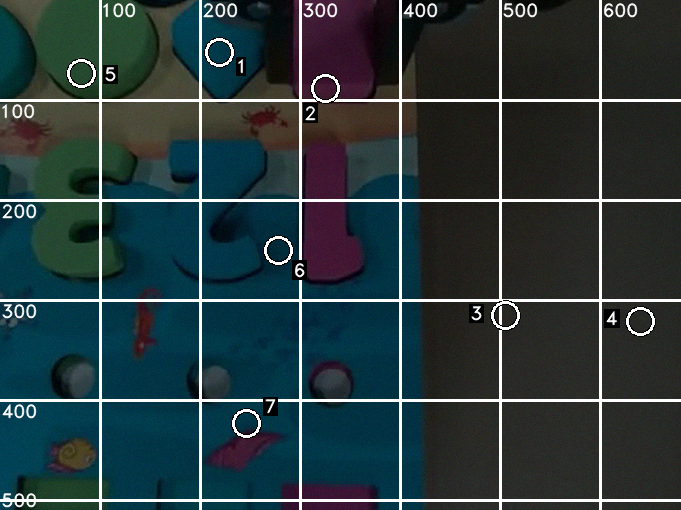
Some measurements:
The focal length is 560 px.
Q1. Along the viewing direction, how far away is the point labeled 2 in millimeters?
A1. ~149 millimetres

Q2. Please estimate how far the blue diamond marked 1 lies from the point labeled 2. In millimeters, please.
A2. ~34 millimetres

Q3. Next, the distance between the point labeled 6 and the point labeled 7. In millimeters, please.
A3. ~46 millimetres

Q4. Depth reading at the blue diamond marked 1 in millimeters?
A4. ~155 millimetres

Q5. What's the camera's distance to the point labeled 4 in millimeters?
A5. ~159 millimetres

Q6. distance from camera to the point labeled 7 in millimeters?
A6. ~145 millimetres

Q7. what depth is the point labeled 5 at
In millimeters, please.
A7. ~151 millimetres

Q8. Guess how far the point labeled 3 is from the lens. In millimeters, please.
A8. ~157 millimetres

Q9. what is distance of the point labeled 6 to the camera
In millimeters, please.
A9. ~151 millimetres

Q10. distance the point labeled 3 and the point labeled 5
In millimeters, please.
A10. ~136 millimetres

